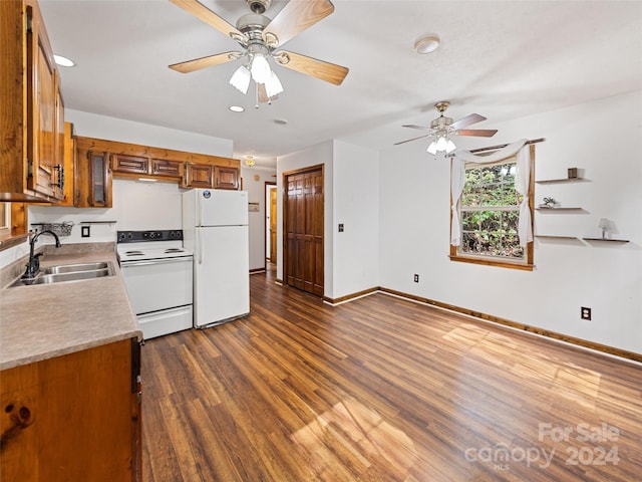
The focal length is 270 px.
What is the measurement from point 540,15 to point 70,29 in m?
2.91

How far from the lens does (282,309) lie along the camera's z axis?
4059 millimetres

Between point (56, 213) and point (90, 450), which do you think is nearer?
point (90, 450)

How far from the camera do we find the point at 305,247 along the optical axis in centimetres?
494

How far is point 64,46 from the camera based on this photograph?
1926 mm

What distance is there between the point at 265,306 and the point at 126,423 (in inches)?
124

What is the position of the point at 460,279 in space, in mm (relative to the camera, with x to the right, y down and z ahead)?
(2007, 554, 3916)

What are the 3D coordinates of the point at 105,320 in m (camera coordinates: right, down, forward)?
(-0.91, 0.34, 1.15)

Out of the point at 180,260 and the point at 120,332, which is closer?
the point at 120,332

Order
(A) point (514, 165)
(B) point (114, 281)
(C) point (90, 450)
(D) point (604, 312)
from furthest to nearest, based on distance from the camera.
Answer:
(A) point (514, 165) → (D) point (604, 312) → (B) point (114, 281) → (C) point (90, 450)

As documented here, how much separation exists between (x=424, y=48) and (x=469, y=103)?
132cm

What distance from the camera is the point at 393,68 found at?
2.20 m

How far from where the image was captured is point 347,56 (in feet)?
6.69

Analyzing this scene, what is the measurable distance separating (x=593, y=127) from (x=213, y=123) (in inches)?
167

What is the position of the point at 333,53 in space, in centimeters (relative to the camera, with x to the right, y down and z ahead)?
(9, -137, 200)

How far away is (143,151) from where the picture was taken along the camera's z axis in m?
3.34

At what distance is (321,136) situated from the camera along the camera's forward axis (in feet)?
13.3

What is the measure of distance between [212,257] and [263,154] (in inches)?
103

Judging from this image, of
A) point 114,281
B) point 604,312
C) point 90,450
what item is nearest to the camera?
point 90,450

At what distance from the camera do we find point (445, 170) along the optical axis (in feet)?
13.2

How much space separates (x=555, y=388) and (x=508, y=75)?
104 inches

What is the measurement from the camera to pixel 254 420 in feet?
6.17

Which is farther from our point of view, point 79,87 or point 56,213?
point 56,213
